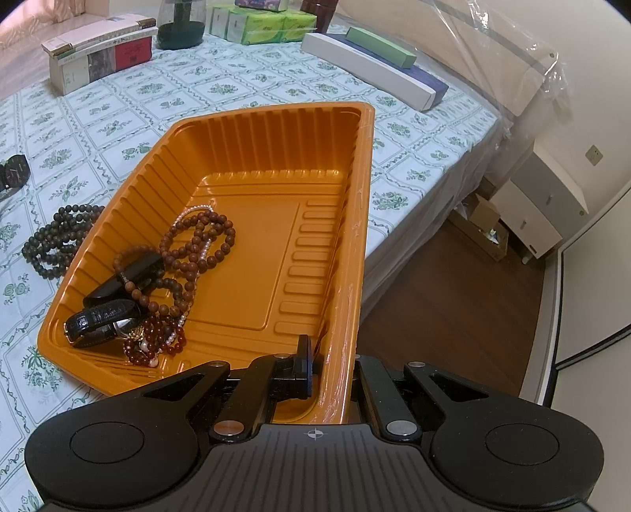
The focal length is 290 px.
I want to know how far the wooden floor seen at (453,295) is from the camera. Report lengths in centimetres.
100
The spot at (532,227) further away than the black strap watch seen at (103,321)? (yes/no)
yes
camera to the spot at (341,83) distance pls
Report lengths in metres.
0.53
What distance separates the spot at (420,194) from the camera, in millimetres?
369
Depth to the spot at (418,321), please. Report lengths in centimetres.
90
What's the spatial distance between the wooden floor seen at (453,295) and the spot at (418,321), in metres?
0.21
